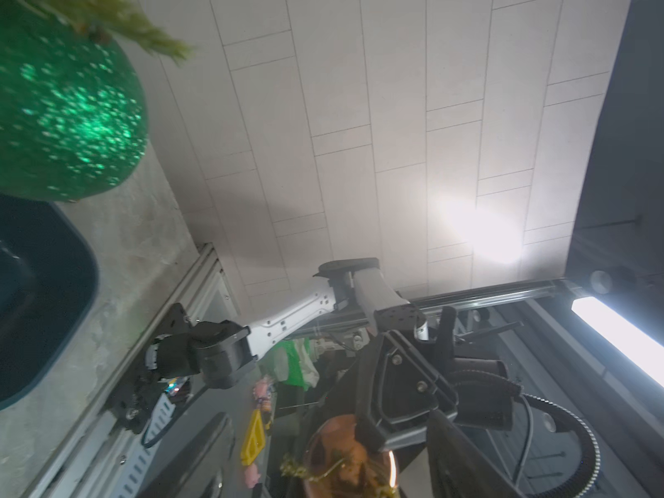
The z-distance from the camera to the surface at [38, 262] is 276 mm.
The surface at [388, 346] appears at a camera distance of 175 mm.
Seen from the camera, the surface at [119, 403] lies at a depth of 347 mm.
The distance between the lens and the surface at [298, 281] is 760 mm.
Along the camera's viewing axis, the surface at [499, 176] is 668 mm out.
From the surface at [499, 176] to the surface at [119, 403] it is 819 mm.
The surface at [537, 54] sits 563 mm from the camera.
distance from the surface at [388, 346] to the surface at [38, 262] is roughly 346 mm
